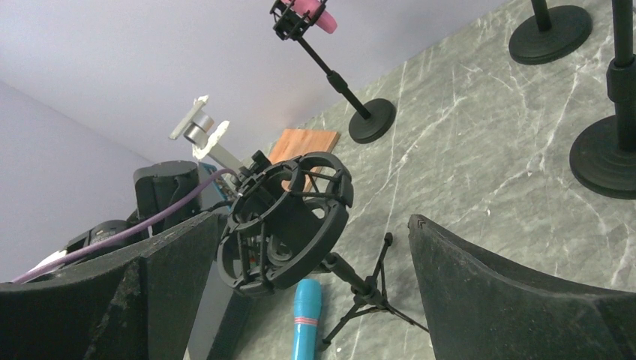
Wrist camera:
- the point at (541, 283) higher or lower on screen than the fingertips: Lower
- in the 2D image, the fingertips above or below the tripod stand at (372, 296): Above
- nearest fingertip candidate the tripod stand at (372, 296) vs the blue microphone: The tripod stand
